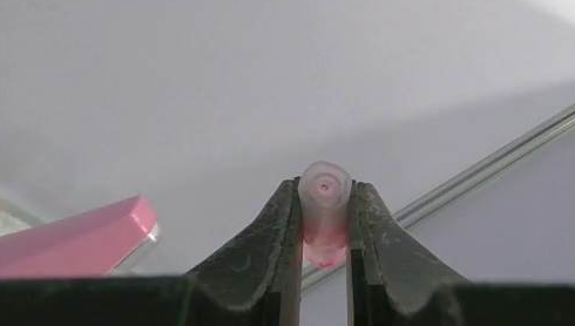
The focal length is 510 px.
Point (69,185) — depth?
64.8 cm.
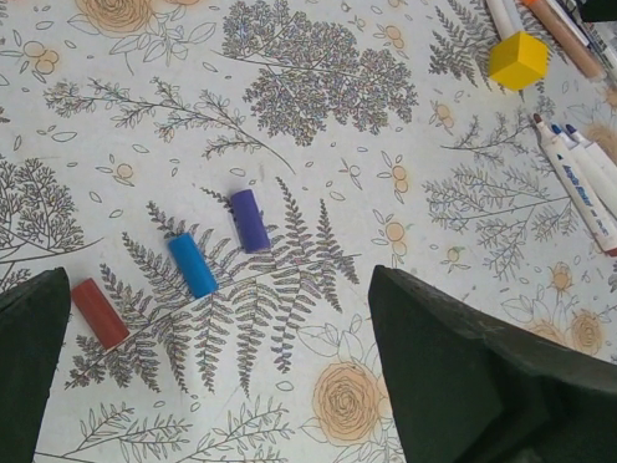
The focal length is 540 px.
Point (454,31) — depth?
38.2 cm.
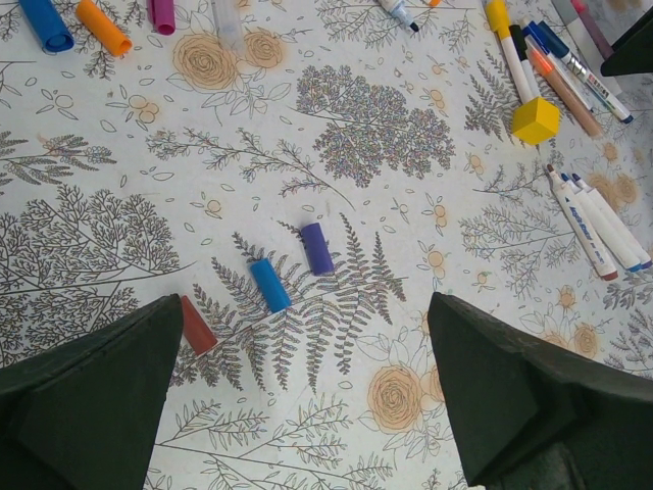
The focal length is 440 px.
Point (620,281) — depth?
39.6 cm.
